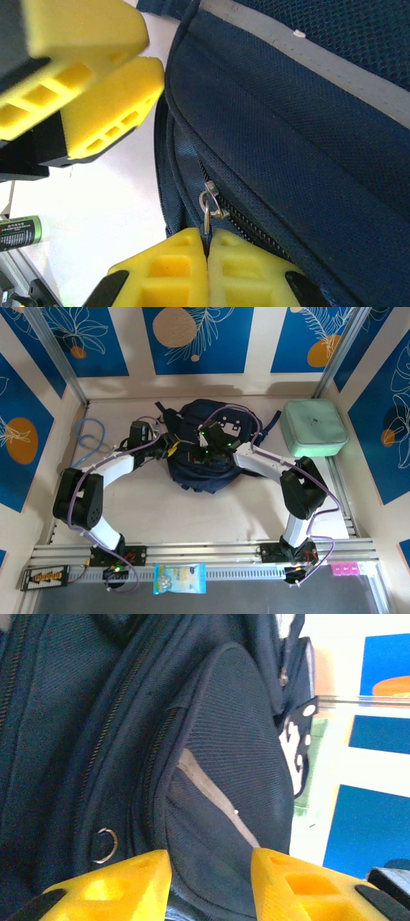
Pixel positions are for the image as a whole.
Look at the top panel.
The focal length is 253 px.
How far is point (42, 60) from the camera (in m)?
0.067
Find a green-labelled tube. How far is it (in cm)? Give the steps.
Pixel: (19, 234)
Edge pixels: (18, 218), (22, 247)
Span in pixels = sqrt((22 - 18)^2 + (247 - 218)^2) = 29 px
Actual span: about 4.9 cm
Depth = focal length * actual span / span in pixels = 253 * 4.9 / 29 = 42.7 cm
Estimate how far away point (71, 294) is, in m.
0.367
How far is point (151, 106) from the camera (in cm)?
13.2
